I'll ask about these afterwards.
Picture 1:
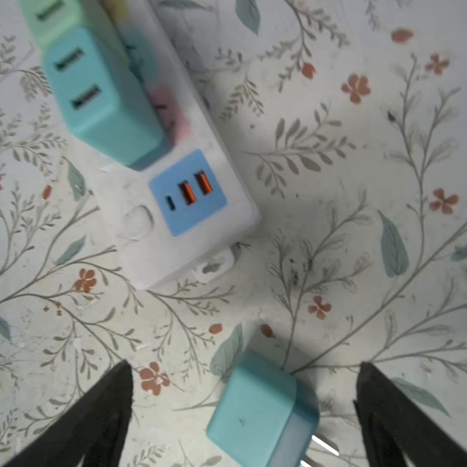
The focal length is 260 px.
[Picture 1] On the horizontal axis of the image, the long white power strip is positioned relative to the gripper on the left.
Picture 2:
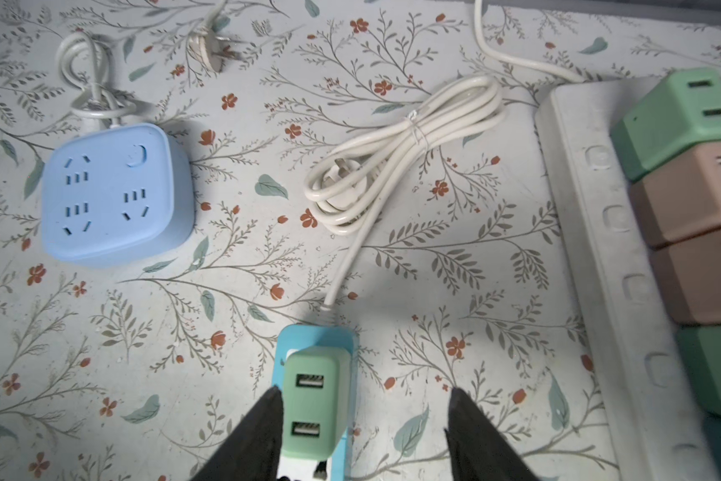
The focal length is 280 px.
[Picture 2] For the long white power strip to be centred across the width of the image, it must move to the left.
